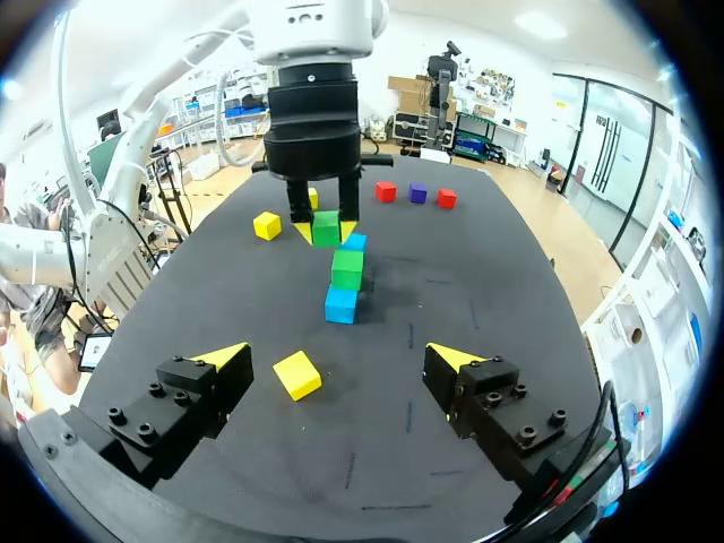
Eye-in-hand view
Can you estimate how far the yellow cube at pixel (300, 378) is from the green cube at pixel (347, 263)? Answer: Around 4.7 in.
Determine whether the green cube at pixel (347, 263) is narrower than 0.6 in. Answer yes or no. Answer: No.
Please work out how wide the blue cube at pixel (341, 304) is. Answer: Around 1.2 in.
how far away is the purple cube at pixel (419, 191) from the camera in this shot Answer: Around 17.4 in.
